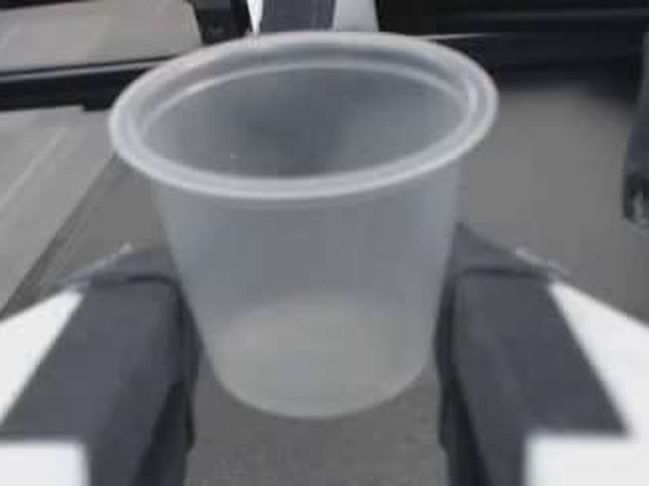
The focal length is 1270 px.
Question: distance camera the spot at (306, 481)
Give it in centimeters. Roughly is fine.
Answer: Approximately 39 centimeters.

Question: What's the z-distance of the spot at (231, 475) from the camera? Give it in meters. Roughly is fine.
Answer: Approximately 0.40 meters.

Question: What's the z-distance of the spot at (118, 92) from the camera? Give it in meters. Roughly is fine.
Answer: Approximately 0.66 meters.

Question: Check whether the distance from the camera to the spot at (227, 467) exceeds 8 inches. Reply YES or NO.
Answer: YES.

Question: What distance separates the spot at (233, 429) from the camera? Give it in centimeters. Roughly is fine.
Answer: Approximately 42 centimeters.

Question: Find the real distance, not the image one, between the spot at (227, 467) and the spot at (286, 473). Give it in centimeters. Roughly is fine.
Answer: Approximately 2 centimeters.

